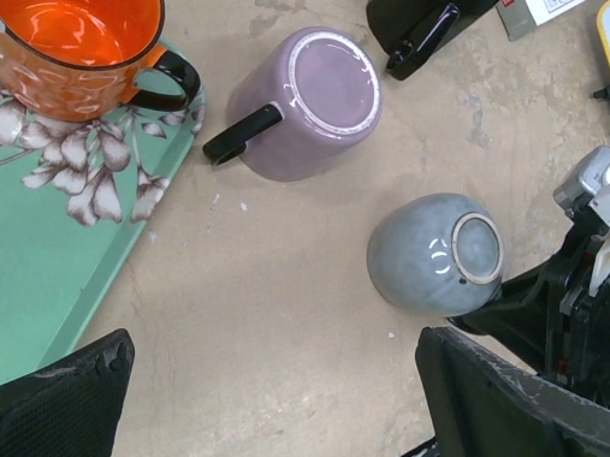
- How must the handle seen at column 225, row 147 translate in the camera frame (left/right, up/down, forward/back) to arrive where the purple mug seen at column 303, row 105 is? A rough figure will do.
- 5 cm right, 2 cm up and 2 cm back
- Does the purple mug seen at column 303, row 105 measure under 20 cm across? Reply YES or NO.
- YES
